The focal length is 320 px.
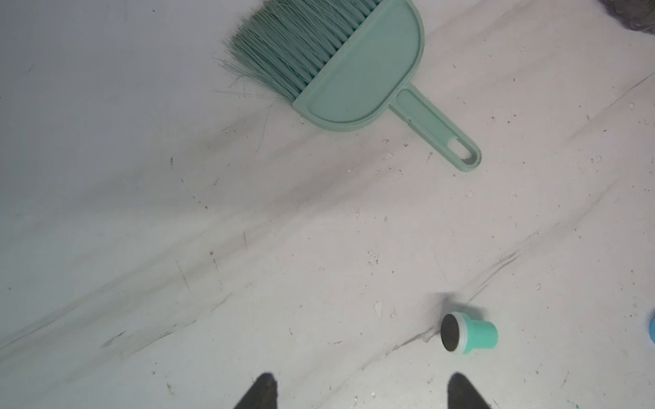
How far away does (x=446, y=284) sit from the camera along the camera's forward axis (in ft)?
0.742

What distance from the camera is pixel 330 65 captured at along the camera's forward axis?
0.237 meters

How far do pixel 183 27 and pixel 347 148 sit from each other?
0.147 metres

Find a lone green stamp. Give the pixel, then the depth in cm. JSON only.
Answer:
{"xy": [470, 333], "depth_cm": 19.7}

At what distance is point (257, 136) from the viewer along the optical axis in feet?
0.798

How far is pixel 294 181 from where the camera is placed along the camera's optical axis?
0.783 ft

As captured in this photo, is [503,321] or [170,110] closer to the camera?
[503,321]

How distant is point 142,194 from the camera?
241 millimetres

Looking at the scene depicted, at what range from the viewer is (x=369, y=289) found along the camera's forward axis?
0.228m

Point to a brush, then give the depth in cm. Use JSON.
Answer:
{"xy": [351, 57], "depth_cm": 24.0}

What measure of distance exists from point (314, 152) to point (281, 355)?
138mm

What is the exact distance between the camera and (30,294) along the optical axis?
0.236 m

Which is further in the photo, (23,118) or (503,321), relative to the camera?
(23,118)

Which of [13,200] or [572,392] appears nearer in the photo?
[572,392]

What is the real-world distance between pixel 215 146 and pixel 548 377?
0.968ft

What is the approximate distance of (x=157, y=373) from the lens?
0.227 m

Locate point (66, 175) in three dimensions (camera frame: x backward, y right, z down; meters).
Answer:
(-0.245, -0.178, -0.018)

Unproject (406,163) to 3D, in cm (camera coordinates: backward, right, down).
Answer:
(-23.7, 6.2, -2.9)

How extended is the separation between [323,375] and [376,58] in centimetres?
22.2
